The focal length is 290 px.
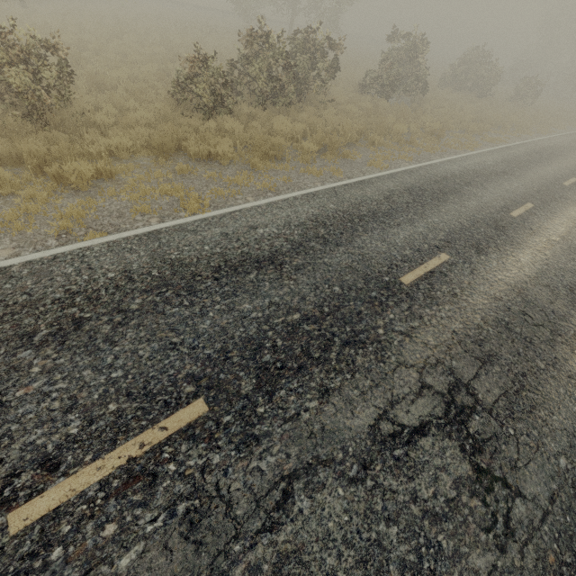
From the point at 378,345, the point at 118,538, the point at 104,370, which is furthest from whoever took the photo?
the point at 378,345

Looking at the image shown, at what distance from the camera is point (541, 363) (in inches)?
187

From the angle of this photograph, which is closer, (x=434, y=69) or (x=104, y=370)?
(x=104, y=370)

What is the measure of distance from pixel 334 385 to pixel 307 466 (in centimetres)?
102

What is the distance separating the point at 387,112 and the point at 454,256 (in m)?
13.5

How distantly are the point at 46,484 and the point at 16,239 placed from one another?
14.0ft

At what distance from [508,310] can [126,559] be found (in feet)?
21.6

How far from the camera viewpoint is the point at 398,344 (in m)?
4.42

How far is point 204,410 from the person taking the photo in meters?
3.25

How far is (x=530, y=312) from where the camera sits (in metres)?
5.57

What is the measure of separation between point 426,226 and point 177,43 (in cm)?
2060

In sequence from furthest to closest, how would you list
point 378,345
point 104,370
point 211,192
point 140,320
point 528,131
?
1. point 528,131
2. point 211,192
3. point 378,345
4. point 140,320
5. point 104,370

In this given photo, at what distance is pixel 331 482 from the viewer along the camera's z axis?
300cm

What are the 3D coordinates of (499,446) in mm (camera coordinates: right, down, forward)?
(2658, 2000, 3627)

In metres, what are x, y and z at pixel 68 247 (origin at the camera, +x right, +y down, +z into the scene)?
(-3.65, -0.67, 4.80)

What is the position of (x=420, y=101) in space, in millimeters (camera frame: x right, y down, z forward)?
(9219, -12969, 20000)

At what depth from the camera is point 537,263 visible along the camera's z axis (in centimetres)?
691

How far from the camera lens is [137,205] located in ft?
20.4

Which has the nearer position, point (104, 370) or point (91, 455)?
point (91, 455)

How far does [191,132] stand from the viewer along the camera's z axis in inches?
338

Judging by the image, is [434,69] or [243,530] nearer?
[243,530]

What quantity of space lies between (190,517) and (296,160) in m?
9.29
